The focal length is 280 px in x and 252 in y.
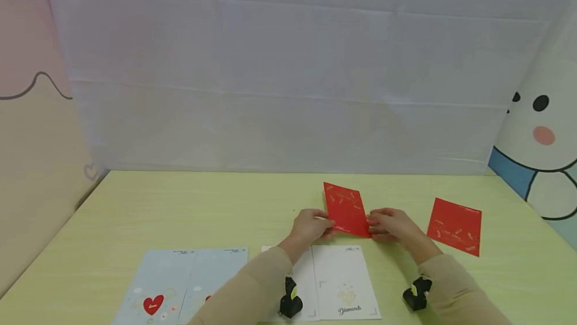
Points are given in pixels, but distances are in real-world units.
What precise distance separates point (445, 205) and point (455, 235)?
0.086 meters

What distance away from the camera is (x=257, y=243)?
53.2 centimetres

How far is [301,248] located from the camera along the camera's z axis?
0.439 meters

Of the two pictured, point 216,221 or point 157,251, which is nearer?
point 157,251

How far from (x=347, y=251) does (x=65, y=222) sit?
1.813 ft

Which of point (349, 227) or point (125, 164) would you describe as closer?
point (349, 227)

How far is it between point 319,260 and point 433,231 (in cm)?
24.7

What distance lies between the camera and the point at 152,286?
455mm

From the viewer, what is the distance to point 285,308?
40.3cm

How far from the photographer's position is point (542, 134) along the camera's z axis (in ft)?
1.945

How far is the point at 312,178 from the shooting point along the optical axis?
65.3cm

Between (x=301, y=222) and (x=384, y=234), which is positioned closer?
(x=301, y=222)

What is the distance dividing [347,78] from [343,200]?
28.3 cm

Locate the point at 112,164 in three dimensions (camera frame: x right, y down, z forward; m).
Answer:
(-0.422, 0.006, 0.663)

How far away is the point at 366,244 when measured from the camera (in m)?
0.532

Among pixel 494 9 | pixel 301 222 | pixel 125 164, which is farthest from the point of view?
pixel 125 164

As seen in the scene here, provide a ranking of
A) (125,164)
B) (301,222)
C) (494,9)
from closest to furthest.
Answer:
(301,222)
(494,9)
(125,164)

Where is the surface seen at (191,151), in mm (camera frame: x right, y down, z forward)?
(-221, -27, 628)

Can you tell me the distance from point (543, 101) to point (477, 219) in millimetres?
315

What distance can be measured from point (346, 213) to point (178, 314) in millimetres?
349

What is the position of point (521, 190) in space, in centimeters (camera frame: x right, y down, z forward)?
(53.9, 7.2, 64.6)

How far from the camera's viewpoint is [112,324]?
16.11 inches

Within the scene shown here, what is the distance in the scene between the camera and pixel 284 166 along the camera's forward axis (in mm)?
638
